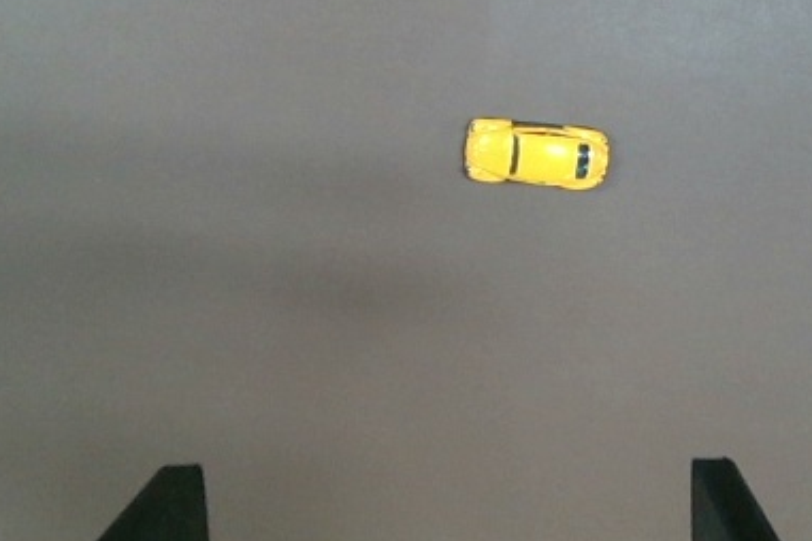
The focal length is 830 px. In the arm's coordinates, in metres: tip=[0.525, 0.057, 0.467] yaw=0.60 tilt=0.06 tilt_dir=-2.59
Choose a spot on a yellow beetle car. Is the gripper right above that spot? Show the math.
Yellow beetle car: at (504, 150)
Spot straight below the gripper: (521, 182)
Offset right in the picture ~ -0.011 m
Offset up in the picture ~ 0.028 m
Picture right, in the arm's axes = (cos(yaw), sin(yaw)) = (cos(0.60), sin(0.60)) = (0.825, 0.565)
Picture up, in the arm's axes = (-sin(yaw), cos(yaw)) = (-0.565, 0.825)
Move = offset right * picture right + offset up * picture up = -0.011 * (0.825, 0.565) + 0.028 * (-0.565, 0.825) = (-0.025, 0.017) m
New position = tip + move = (0.525, 0.057) + (-0.025, 0.017) = (0.500, 0.074) m
Distance to move = sqrt((-0.025)**2 + 0.017**2) = 0.030 m
Lined up (within 0.02 m)? 0.030 >= 0.02, so no
